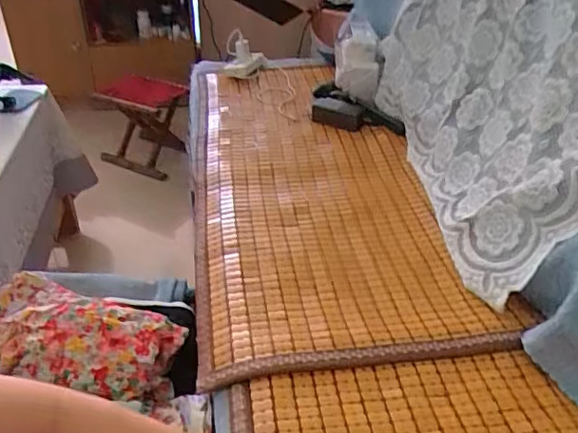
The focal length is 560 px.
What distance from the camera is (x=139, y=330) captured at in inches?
32.46

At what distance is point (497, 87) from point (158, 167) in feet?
3.82

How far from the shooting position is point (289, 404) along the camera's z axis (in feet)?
2.37

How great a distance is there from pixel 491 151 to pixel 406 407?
0.51 m

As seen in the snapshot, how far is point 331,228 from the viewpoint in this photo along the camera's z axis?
3.398 feet

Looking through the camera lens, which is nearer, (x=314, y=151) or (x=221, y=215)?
(x=221, y=215)

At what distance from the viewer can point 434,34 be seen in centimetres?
127.1

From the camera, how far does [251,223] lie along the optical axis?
3.500ft

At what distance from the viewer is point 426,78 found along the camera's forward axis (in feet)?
4.04

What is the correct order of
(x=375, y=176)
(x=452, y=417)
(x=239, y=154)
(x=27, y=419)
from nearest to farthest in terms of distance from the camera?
(x=27, y=419) → (x=452, y=417) → (x=375, y=176) → (x=239, y=154)

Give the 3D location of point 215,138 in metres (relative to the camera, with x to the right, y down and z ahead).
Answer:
(-0.182, -0.193, 1.370)

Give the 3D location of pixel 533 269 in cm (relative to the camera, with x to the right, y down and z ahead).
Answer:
(36.3, 7.8, 82.4)

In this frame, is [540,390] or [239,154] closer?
[540,390]

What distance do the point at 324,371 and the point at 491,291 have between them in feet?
0.97

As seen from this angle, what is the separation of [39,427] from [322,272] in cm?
65.8

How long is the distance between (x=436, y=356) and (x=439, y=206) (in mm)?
346

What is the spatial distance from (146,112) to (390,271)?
1.09 metres

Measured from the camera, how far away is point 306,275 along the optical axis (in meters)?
0.94

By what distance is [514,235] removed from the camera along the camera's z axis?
0.88 metres

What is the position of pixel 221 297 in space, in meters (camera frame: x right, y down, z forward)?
(-0.112, 0.133, 0.912)

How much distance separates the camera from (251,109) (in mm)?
1419

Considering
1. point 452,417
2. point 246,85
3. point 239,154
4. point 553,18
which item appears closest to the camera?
point 452,417

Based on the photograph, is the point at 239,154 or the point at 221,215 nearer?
the point at 221,215
